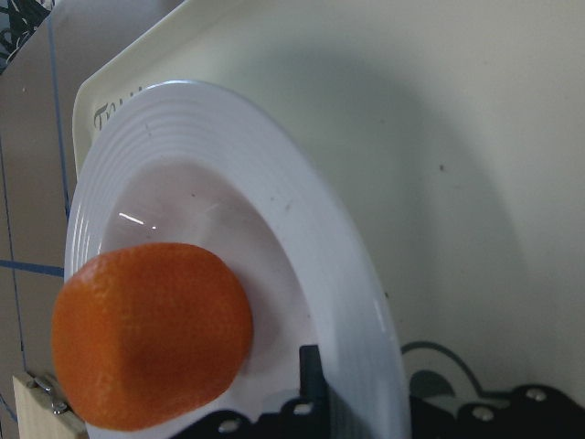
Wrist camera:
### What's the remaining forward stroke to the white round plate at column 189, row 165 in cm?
1.2 cm

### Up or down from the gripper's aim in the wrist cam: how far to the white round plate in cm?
7.9 cm up

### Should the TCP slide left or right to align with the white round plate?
Left

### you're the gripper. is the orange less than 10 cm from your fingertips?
Yes

